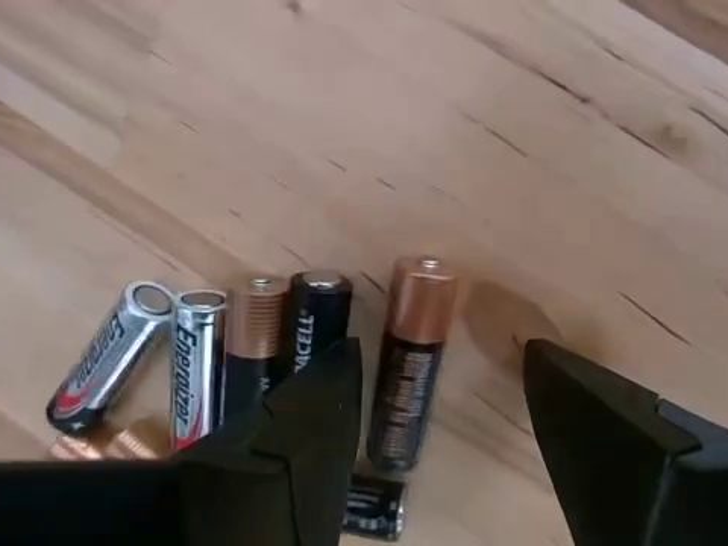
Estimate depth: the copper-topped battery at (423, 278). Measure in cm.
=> 10.1 cm
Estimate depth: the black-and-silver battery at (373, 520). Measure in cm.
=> 12.0 cm
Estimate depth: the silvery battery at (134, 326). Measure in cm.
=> 12.3 cm
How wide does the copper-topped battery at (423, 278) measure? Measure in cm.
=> 1.3 cm
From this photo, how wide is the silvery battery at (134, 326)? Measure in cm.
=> 1.3 cm
